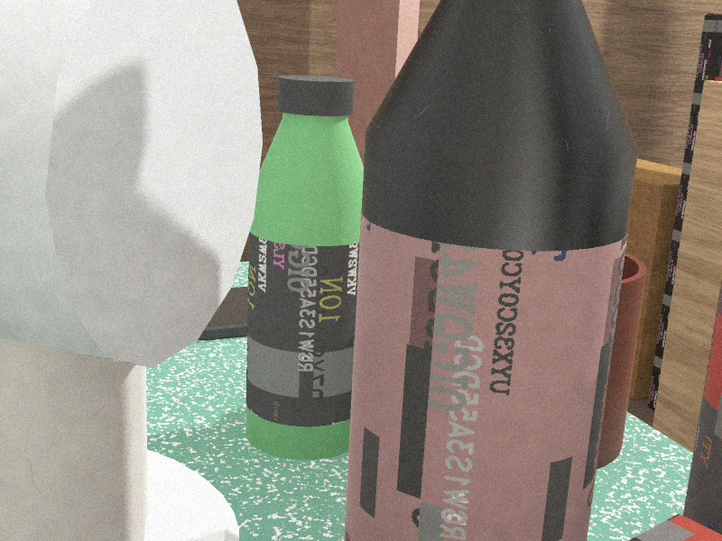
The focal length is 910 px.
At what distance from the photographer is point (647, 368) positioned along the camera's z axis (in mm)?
2050

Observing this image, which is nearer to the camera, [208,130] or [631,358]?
[208,130]

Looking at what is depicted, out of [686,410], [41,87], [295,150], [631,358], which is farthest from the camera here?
[686,410]

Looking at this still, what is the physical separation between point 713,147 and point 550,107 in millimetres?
648

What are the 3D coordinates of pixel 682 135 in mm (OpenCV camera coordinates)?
(1055, -442, 2995)

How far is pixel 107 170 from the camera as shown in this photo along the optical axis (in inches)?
7.21

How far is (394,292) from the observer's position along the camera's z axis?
0.731 feet

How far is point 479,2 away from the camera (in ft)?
0.70

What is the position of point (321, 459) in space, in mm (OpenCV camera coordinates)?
(-16, 78, 377)

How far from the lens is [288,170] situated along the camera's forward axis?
35.1 cm

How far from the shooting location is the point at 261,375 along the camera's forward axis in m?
0.37

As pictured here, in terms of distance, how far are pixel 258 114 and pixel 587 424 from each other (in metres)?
0.12

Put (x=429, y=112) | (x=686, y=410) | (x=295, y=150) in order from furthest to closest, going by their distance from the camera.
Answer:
1. (x=686, y=410)
2. (x=295, y=150)
3. (x=429, y=112)

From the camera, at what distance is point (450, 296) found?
0.702 ft

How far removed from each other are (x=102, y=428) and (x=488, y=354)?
9.6cm

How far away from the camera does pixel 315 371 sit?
366 millimetres

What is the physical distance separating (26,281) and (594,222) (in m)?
0.12

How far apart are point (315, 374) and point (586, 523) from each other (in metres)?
0.15

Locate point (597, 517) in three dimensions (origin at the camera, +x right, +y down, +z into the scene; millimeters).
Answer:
(89, 93, 344)

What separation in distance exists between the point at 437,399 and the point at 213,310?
2.46 inches

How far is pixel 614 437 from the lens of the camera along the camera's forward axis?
1.262 feet

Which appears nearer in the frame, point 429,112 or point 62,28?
point 62,28
